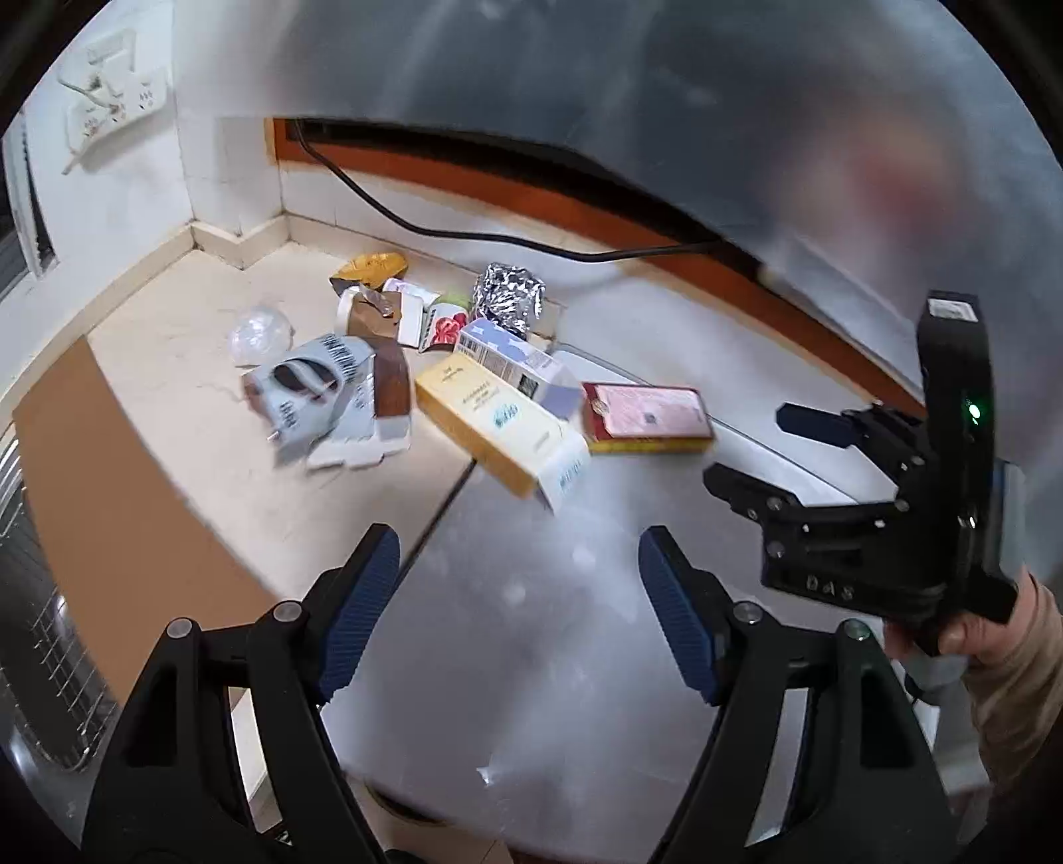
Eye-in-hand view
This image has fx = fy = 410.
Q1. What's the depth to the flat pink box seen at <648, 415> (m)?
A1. 0.369 metres

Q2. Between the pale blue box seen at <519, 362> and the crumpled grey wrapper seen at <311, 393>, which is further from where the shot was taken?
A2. The pale blue box

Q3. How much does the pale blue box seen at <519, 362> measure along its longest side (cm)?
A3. 12.2 centimetres

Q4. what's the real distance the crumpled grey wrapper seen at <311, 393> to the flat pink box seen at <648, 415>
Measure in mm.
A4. 287 millimetres

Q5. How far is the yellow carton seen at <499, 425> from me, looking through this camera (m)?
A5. 0.314 metres

